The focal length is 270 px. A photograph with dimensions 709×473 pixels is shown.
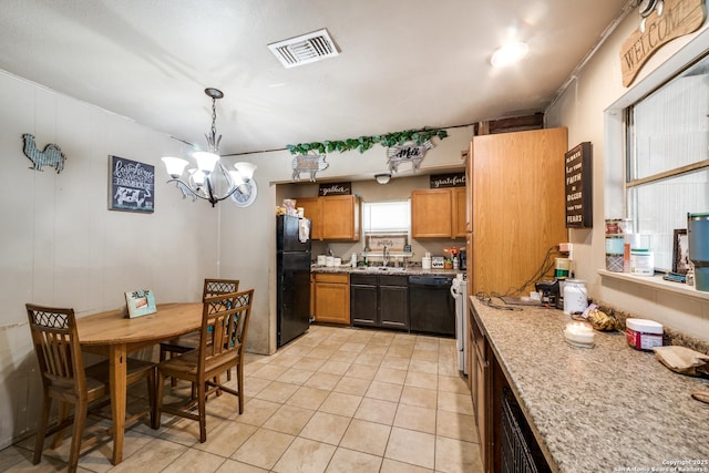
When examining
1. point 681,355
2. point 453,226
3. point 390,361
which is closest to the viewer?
point 681,355

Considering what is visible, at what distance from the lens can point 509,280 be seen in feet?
6.82

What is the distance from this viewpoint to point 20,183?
1.96 metres

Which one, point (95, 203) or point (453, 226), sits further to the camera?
point (453, 226)

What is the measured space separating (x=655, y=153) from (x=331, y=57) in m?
1.82

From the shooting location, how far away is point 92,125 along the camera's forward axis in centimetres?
237

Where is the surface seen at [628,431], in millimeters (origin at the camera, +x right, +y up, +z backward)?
(661, -470, -649)

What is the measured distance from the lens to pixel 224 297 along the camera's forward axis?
1929 mm

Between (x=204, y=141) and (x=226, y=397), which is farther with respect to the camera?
(x=204, y=141)

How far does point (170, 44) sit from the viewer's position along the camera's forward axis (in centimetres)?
160

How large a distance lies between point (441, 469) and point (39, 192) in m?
3.43

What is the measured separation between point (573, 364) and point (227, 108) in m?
2.87

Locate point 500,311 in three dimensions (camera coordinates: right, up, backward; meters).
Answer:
(0.93, -0.48, -1.72)

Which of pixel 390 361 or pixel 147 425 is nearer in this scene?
pixel 147 425

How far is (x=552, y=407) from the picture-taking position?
758mm

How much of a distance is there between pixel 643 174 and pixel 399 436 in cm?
215

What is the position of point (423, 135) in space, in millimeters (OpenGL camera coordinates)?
(731, 1064, -2842)

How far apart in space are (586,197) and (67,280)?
3.86m

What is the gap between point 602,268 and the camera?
61.7 inches

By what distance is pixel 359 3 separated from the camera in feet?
4.32

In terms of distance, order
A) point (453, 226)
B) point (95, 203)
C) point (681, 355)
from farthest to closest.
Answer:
point (453, 226) > point (95, 203) > point (681, 355)

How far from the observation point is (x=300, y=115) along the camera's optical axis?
253cm

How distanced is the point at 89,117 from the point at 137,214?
2.95ft
